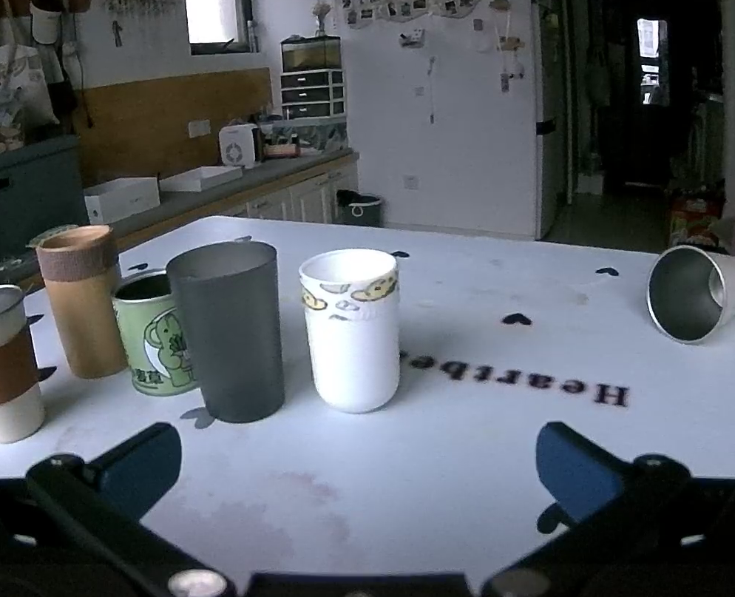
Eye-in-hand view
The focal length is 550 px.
Is the steel cup located at (696,295) less than 100 cm away from where the picture was taken? (Y/N) Answer: Y.
camera to the tall matte grey tumbler located at (225,331) distance pls
(Unit: cm) Leave out the unit. Answer: 34.0
Estimate the distance that separates the tall matte grey tumbler located at (225,331) and the white heart-printed table located at (500,487). (Unit: cm) Leave out the unit. Answer: 19.2
